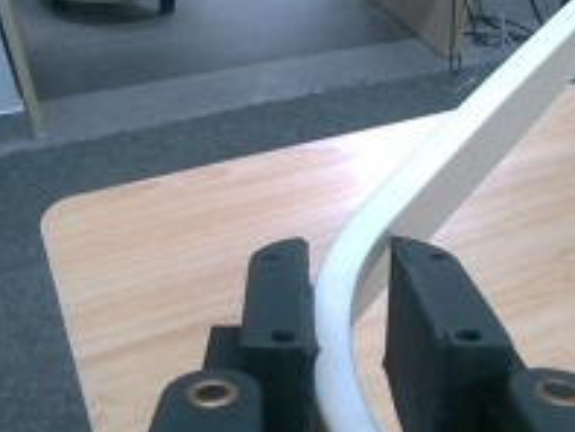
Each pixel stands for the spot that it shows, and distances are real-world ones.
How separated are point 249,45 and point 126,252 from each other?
1535 millimetres

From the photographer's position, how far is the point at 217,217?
412 mm

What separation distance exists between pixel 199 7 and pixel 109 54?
14.78 inches

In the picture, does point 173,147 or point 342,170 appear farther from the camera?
point 173,147

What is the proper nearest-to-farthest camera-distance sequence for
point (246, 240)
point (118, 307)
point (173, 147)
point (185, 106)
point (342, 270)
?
point (342, 270) < point (118, 307) < point (246, 240) < point (173, 147) < point (185, 106)

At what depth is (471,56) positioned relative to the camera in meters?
1.845

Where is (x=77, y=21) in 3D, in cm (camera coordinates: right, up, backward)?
(-61.6, 56.6, -188.9)

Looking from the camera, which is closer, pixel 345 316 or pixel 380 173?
pixel 345 316

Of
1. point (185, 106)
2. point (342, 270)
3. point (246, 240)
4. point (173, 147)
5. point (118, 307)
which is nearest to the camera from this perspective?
point (342, 270)

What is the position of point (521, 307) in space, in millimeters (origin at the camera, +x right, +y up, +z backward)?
(136, -54, -367)

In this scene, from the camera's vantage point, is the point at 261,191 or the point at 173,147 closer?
the point at 261,191

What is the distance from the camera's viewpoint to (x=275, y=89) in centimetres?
166.6

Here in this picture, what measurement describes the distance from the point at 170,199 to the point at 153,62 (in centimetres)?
140.1

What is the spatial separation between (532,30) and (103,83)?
1225 mm

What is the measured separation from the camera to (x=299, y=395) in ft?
0.242

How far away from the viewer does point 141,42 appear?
1812 mm

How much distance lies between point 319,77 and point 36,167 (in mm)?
762

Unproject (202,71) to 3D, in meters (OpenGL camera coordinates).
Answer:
(-0.226, 0.382, -1.714)

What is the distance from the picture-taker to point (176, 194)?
0.428 m

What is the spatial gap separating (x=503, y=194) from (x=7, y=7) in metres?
1.172

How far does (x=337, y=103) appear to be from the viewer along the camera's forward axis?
1626 millimetres

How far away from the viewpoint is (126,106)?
1571mm

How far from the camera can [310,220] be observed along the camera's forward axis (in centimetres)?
41.5
